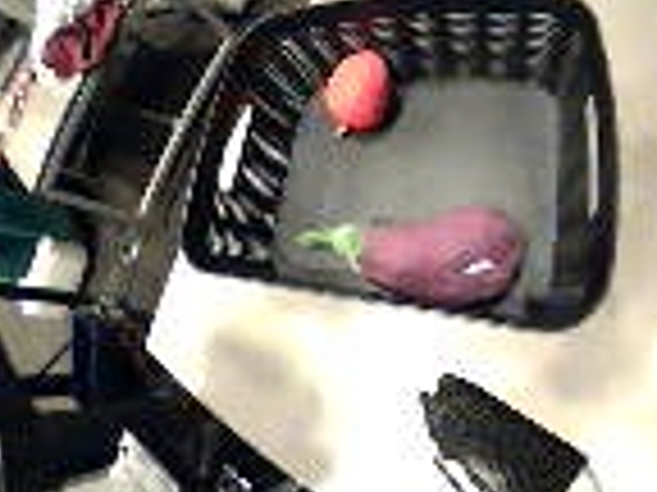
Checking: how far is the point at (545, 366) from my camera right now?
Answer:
28.3 cm.
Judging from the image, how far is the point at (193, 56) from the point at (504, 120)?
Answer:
They're about 196.9 cm apart.
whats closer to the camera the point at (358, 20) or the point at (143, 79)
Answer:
The point at (358, 20) is closer to the camera.
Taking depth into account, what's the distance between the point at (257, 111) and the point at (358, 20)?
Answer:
~15.6 cm
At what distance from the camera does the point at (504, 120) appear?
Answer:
Approximately 34.3 cm.
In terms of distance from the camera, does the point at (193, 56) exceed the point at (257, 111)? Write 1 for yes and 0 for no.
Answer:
1
